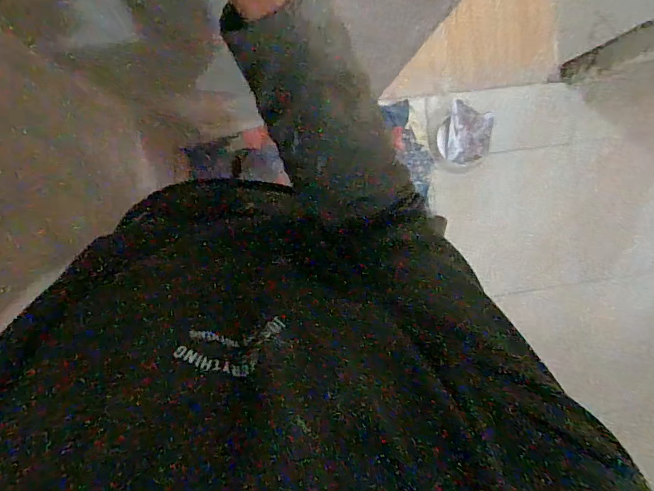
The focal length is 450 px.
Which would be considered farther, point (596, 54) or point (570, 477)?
point (596, 54)

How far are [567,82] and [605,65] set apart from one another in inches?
6.04

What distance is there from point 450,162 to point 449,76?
0.30 metres

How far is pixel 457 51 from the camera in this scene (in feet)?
5.03

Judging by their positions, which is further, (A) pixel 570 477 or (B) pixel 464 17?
(B) pixel 464 17

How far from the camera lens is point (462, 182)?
150.8 centimetres

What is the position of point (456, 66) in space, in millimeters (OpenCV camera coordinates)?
(448, -621, 1566)

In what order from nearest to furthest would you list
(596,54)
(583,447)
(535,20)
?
1. (583,447)
2. (596,54)
3. (535,20)

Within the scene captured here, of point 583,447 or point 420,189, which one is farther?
point 420,189

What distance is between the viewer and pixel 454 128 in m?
1.46

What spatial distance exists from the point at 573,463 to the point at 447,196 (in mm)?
1345

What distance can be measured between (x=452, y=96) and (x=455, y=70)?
0.522ft

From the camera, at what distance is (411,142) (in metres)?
1.49

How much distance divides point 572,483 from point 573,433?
3.0 centimetres

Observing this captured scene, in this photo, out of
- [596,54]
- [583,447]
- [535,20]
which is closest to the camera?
[583,447]

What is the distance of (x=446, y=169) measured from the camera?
4.953ft

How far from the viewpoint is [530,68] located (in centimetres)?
157.0

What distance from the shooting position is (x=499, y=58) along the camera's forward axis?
1.57 meters

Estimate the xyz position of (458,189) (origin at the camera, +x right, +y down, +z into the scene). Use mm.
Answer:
(438, -187, 1502)

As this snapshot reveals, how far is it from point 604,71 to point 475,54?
399 millimetres

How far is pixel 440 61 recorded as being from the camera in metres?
1.53

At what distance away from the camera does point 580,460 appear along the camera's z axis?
0.841 ft

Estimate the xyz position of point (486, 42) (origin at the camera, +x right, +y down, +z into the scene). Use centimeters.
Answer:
(54.4, -69.3, 154.4)
